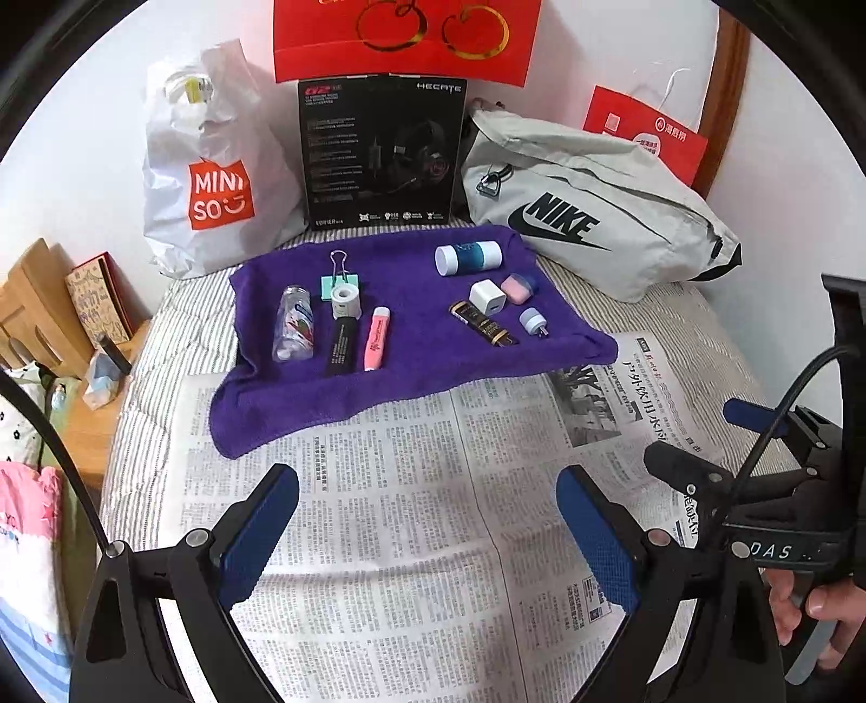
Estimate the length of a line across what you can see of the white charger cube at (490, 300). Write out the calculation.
Physical size ~ 4.0 cm
Edge pixels: (473, 284), (501, 310)
Size in the image = sqrt((501 - 473)**2 + (310 - 284)**2) = 38 px
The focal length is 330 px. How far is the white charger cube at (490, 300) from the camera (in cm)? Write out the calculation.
Depth = focal length * physical size / size in the image = 330 * 4.0 / 38 = 34.7 cm
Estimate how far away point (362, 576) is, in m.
0.189
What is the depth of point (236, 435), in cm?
23.3
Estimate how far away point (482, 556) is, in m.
0.204
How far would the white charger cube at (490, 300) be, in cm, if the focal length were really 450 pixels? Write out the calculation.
Depth = focal length * physical size / size in the image = 450 * 4.0 / 38 = 47.4 cm
